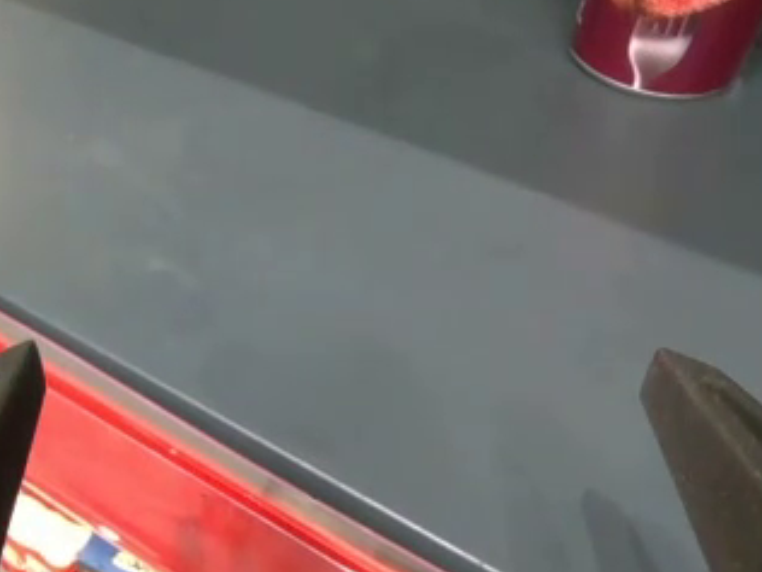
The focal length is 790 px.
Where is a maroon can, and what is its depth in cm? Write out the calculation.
Position in the image: (671, 22)
Endpoints: (575, 30), (760, 30)
Span in pixels = 760 − 575 = 185 px
Actual span ≈ 7.0 cm
Depth = focal length × actual span / span in pixels = 790 × 7.0 / 185 = 29.9 cm
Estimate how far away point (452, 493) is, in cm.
21.4
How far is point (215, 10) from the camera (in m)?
0.37
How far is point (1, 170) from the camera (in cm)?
29.0
